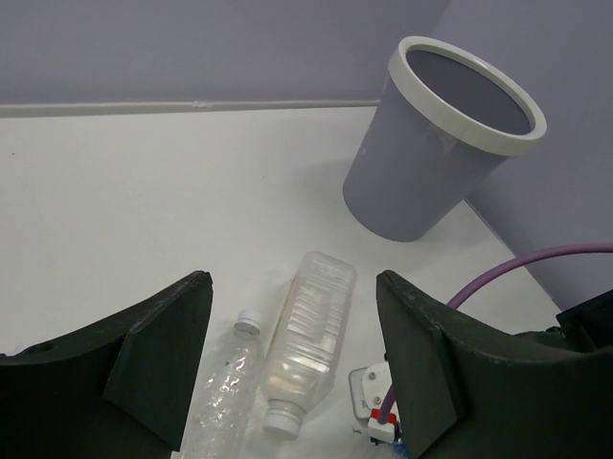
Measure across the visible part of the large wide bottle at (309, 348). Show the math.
Actual size ≈ 7.7 cm
Opposite edges: (273, 340), (339, 355)
Size in pixels = √((339 − 273)² + (355 − 340)²) = 68 px
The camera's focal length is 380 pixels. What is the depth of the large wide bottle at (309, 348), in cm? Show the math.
Depth = focal length × actual size ÷ size in pixels = 380 × 7.7 ÷ 68 = 43.0 cm
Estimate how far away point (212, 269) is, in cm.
52.7
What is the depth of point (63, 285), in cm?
44.4
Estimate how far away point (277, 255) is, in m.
0.58
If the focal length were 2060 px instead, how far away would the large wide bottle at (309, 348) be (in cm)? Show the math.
Depth = focal length × actual size ÷ size in pixels = 2060 × 7.7 ÷ 68 = 233.3 cm
